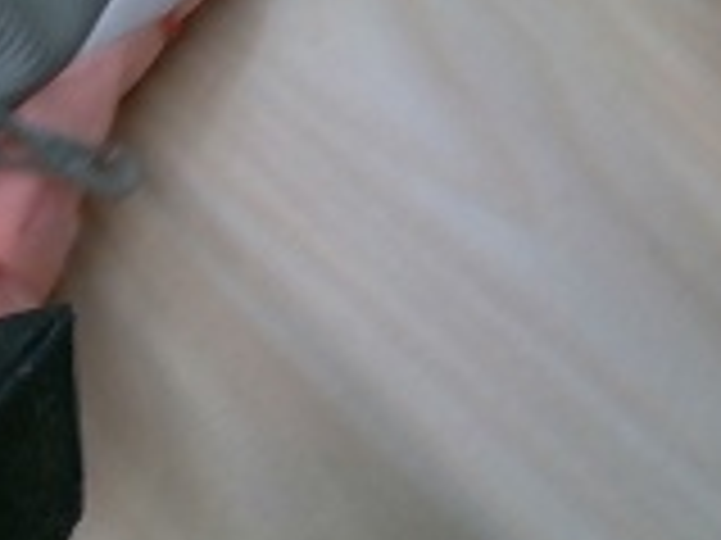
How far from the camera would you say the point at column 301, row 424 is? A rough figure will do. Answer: ~166 millimetres
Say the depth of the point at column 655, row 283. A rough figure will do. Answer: ~175 millimetres
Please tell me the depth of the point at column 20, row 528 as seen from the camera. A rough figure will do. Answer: ~83 millimetres
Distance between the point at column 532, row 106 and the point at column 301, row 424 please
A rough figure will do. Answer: ~75 millimetres
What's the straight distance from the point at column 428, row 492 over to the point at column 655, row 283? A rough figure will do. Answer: ~55 millimetres
